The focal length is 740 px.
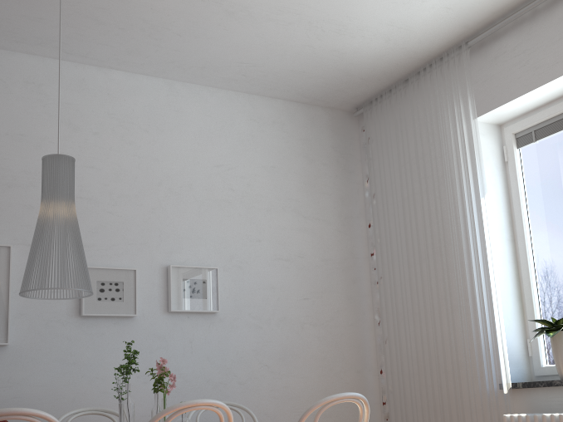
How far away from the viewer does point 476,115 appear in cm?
420

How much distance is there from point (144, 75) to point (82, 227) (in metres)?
1.06

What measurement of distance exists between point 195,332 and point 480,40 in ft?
7.72

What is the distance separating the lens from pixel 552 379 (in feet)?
12.9

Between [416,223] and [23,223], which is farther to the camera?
[416,223]

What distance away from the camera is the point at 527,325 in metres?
4.12

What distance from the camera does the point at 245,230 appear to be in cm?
466

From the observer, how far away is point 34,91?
13.8 feet

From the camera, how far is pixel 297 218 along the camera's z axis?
488cm

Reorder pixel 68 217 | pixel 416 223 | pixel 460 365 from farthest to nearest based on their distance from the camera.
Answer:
pixel 416 223 > pixel 460 365 > pixel 68 217

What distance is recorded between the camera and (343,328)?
191 inches

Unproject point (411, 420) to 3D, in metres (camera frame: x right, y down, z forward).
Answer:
(0.79, 1.28, 4.46)

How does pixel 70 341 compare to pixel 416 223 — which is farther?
pixel 416 223

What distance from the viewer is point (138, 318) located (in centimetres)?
416

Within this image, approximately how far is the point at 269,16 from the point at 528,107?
1.54 meters

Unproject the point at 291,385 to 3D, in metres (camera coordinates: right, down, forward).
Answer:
(0.06, 1.08, 4.55)

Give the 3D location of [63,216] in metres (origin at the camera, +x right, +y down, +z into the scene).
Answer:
(-0.89, 0.02, 3.02)

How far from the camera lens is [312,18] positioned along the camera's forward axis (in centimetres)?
402

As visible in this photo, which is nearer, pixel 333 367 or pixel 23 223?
pixel 23 223

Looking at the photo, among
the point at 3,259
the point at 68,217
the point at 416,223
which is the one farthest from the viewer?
the point at 416,223

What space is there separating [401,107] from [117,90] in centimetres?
179

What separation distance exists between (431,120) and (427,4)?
0.79m

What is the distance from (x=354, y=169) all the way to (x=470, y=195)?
119 cm
